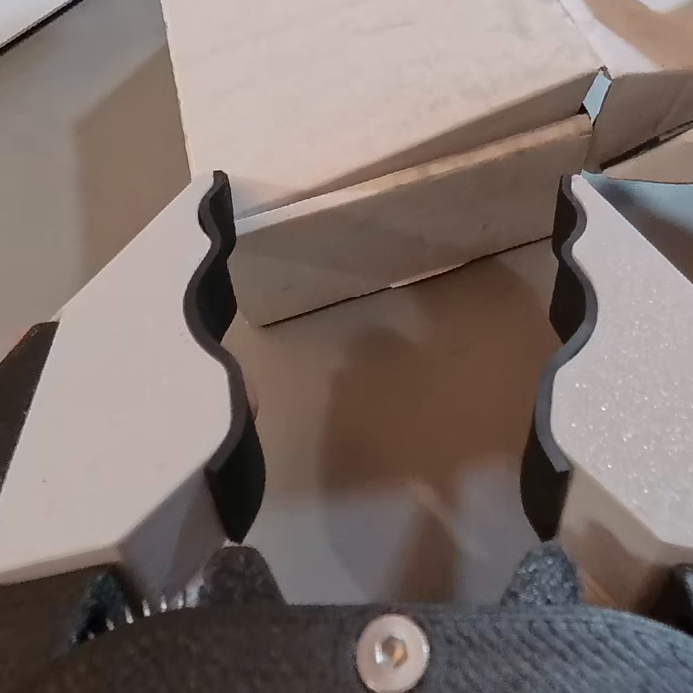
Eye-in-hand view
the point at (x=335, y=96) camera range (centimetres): 14.8
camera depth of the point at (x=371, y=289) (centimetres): 18.7
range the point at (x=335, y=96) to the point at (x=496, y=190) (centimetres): 4.9
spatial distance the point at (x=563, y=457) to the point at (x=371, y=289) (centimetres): 12.0
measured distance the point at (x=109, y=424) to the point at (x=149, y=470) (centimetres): 1.0
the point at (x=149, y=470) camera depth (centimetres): 7.5
